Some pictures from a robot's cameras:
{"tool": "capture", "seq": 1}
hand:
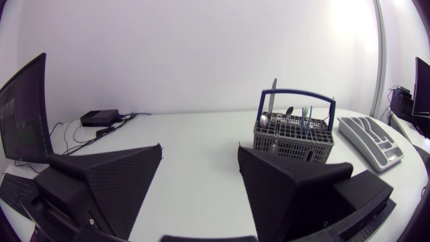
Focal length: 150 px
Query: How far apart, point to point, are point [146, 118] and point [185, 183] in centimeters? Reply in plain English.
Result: About 50.7 centimeters.
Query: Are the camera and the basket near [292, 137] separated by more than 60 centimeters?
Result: No
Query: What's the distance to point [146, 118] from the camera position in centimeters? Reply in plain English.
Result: Approximately 76.5 centimeters.
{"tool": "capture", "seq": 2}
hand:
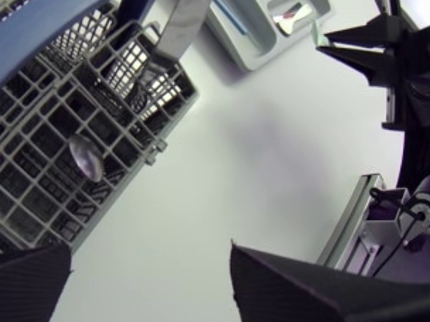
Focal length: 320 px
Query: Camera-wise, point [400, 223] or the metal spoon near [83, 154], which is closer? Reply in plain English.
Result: The metal spoon near [83, 154] is closer.
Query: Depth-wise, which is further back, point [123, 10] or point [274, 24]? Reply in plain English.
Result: Point [274, 24] is further.
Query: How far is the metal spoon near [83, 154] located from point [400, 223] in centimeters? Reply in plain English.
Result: I get 42.9 centimeters.
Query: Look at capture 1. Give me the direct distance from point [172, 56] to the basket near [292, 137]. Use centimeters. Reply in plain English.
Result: Best guess: 63.5 centimeters.
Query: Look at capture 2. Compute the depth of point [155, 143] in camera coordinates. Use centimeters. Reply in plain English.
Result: Looks like 20.1 centimeters.
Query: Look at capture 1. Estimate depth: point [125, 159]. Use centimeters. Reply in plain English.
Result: The depth is 6.0 centimeters.
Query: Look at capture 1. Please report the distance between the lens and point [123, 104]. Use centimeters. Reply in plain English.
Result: The depth is 79.3 centimeters.
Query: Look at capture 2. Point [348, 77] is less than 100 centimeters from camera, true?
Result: Yes
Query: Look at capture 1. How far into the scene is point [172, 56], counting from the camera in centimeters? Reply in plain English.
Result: The camera is 70.5 centimeters from point [172, 56].
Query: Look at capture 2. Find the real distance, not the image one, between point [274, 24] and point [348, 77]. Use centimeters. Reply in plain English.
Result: Best guess: 21.6 centimeters.
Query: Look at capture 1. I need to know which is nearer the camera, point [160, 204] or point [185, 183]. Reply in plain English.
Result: Should be point [160, 204].
